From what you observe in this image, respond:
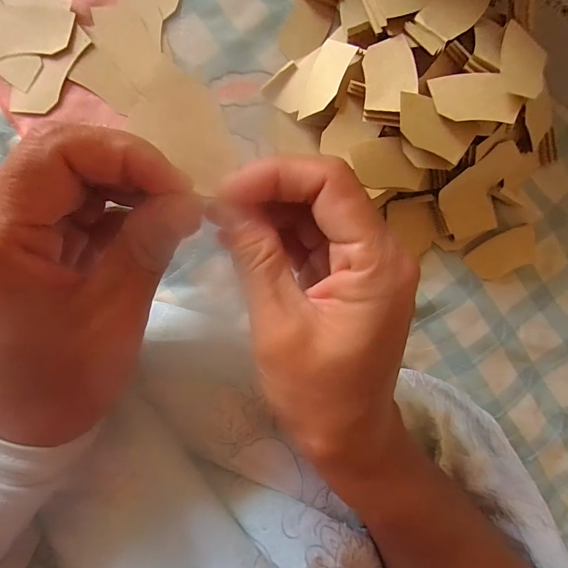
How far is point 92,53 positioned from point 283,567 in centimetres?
28.8

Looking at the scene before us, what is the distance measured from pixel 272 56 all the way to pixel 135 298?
0.173 metres

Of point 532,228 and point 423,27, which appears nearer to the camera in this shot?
point 423,27

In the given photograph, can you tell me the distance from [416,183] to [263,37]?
127 millimetres

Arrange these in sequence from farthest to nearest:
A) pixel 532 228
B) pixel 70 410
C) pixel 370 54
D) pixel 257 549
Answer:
pixel 532 228, pixel 370 54, pixel 257 549, pixel 70 410

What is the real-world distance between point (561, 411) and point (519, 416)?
0.032 m

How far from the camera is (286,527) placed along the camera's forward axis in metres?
0.170

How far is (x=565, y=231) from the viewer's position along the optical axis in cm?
24.1

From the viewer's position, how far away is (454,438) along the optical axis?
0.235 m

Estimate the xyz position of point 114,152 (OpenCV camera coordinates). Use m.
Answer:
(-0.052, -0.040, 0.109)

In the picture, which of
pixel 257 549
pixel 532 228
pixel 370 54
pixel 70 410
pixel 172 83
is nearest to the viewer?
pixel 70 410

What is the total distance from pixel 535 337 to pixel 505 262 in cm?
5.8

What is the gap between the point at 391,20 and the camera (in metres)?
0.184

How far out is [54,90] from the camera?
20.3 cm

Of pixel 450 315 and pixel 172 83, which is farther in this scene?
pixel 450 315

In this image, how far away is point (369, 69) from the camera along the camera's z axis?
0.605 ft

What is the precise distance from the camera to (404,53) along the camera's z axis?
0.183 metres

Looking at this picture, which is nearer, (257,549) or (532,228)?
(257,549)

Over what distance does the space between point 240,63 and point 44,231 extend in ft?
0.534

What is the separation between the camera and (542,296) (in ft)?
0.806

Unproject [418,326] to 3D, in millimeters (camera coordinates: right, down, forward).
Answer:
(90, 28, 238)

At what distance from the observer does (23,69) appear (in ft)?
0.659

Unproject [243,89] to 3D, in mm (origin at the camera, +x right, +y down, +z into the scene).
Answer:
(-25, -117, 214)
